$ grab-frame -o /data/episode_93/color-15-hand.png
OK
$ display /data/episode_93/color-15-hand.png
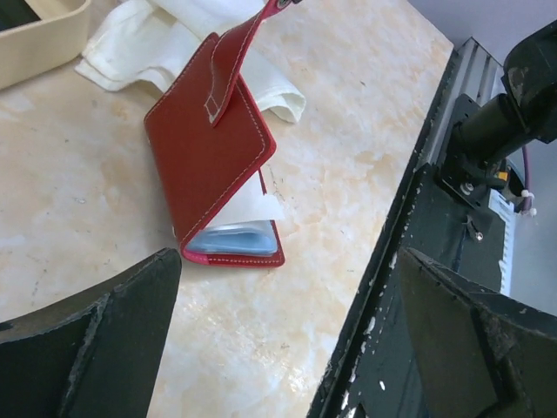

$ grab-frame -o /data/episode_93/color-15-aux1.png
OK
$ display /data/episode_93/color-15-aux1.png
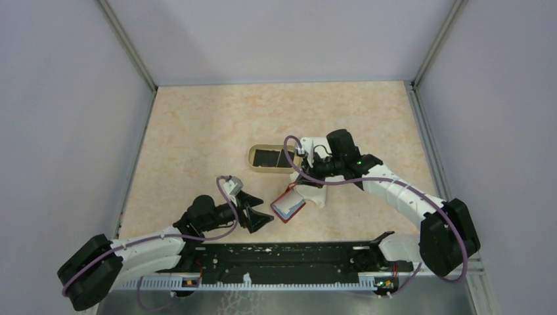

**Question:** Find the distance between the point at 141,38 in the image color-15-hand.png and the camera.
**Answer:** 10.7 in.

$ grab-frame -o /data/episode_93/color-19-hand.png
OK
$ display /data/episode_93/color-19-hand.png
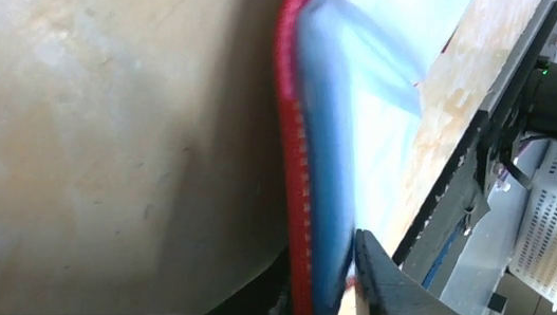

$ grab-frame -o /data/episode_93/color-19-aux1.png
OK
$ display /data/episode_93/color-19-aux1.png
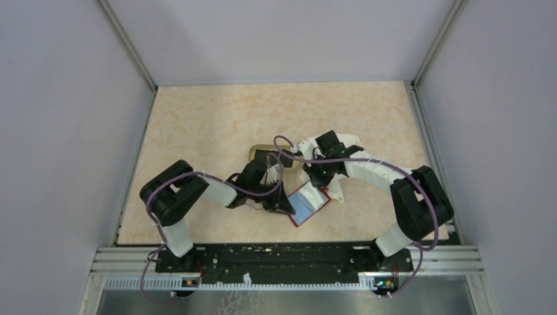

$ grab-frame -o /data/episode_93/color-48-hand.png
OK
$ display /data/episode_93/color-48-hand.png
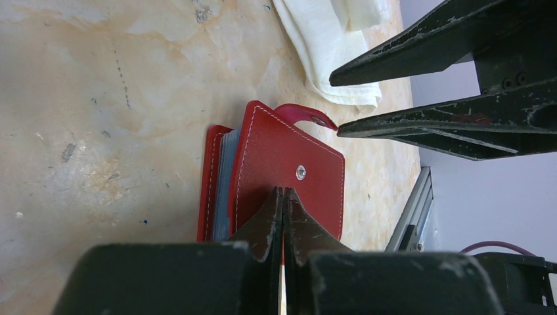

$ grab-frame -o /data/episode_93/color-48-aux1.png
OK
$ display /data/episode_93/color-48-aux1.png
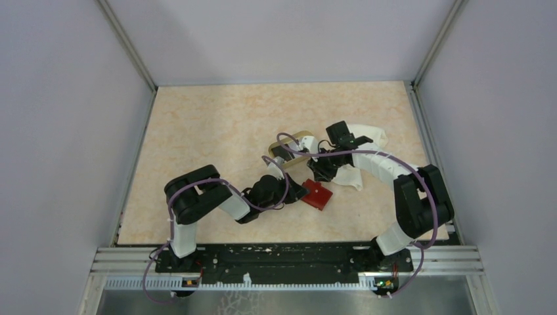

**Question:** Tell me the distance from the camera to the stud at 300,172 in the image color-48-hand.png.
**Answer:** 6.5 in.

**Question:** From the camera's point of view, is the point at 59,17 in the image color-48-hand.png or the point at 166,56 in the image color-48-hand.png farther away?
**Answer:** The point at 166,56 in the image color-48-hand.png.

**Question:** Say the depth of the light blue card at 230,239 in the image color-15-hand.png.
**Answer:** 8.5 in.

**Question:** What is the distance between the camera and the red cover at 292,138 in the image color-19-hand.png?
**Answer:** 4.0 in.

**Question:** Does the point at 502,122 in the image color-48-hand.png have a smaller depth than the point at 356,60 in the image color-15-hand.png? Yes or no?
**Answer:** Yes.

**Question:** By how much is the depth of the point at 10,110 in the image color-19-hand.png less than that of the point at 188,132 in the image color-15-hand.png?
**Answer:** 5.3 in.

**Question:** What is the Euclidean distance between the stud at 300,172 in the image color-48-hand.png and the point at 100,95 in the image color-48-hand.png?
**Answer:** 4.1 in.

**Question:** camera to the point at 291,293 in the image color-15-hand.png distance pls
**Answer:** 9.8 in.

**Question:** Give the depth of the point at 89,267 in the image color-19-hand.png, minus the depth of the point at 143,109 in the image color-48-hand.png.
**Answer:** -0.9 in.

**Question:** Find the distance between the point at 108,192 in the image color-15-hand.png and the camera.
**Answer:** 8.7 in.

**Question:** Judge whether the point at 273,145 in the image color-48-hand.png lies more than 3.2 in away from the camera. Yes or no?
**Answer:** Yes.

